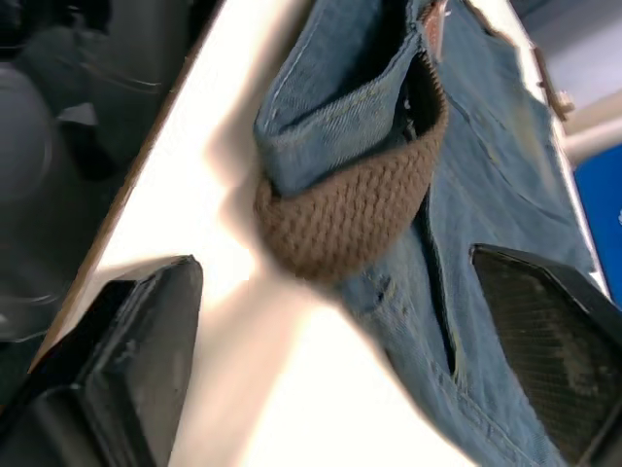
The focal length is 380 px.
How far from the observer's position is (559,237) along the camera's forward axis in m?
0.372

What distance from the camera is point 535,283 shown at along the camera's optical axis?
75 millimetres

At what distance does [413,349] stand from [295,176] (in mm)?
91

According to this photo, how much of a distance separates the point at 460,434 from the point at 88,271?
0.170 m

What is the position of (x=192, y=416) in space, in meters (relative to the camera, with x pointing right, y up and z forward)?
(-0.030, -0.049, 0.100)

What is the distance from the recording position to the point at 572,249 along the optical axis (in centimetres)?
39.1

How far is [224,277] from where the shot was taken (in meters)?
0.117

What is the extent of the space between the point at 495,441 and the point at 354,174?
160mm

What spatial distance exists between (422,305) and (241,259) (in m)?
0.096

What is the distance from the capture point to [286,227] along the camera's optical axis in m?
0.115

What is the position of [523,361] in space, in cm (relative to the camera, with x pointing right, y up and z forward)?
(4.5, -2.7, 7.9)

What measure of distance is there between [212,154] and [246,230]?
27 millimetres

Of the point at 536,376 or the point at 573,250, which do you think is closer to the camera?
the point at 536,376

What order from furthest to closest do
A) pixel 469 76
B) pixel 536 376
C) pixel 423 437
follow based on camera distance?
pixel 469 76 > pixel 423 437 > pixel 536 376

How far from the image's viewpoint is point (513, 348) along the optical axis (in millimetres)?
83

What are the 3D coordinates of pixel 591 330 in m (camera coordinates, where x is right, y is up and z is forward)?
(0.046, -0.016, 0.062)

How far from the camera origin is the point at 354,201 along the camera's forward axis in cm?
12.0

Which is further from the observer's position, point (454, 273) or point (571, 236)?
point (571, 236)

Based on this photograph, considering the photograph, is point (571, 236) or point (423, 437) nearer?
point (423, 437)

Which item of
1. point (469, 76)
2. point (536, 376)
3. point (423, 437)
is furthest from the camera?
point (469, 76)

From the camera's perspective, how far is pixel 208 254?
0.115 metres

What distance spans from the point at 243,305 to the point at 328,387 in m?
0.045

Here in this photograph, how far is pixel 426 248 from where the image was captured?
0.644 feet
